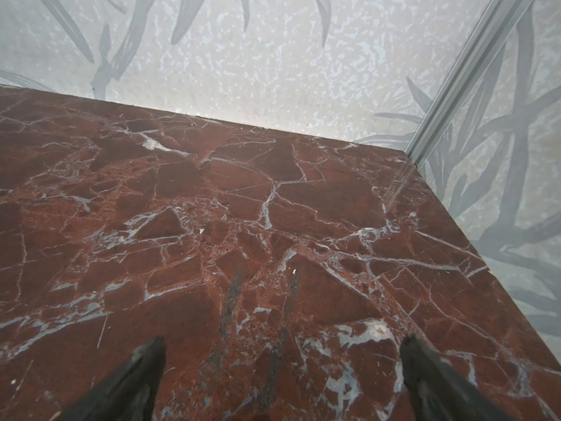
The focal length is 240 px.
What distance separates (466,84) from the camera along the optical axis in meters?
0.406

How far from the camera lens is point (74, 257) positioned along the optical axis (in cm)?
20.2

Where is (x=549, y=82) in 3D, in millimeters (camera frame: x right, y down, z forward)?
(342, -152, 304)

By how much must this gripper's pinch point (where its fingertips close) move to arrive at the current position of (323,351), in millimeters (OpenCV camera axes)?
(35, 54, 94)

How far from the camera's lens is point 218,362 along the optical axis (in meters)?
0.169

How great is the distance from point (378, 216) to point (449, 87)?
29.1cm

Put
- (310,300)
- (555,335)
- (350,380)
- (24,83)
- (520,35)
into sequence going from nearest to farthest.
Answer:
(350,380)
(310,300)
(555,335)
(520,35)
(24,83)

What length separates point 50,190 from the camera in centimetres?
24.5

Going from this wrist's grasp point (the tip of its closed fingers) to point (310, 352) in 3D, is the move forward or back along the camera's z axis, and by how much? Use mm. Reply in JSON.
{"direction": "forward", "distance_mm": 91}

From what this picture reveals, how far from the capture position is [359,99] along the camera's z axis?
0.444m

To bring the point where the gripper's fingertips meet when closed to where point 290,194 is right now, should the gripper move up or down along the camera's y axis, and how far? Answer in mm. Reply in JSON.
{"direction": "up", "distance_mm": 70}

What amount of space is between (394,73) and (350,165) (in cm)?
18.0

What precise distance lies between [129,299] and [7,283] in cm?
8.8

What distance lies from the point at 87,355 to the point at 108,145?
249mm

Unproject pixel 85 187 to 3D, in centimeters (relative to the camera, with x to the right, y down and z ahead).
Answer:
(-21.1, -2.4, 25.7)

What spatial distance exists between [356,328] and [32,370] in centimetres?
22.9

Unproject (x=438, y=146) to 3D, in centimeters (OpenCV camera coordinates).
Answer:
(30.5, -11.6, 46.1)

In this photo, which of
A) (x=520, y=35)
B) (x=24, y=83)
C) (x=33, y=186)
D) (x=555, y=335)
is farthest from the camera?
(x=24, y=83)

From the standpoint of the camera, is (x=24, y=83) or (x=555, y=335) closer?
(x=555, y=335)

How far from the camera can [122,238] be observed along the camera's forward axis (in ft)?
0.731

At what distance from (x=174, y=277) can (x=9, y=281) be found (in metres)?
0.118

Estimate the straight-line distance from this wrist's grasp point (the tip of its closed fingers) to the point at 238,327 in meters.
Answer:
0.106

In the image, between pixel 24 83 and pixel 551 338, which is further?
pixel 24 83

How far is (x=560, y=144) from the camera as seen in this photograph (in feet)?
0.941

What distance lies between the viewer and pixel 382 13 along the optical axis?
370 millimetres

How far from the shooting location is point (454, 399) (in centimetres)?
6.6
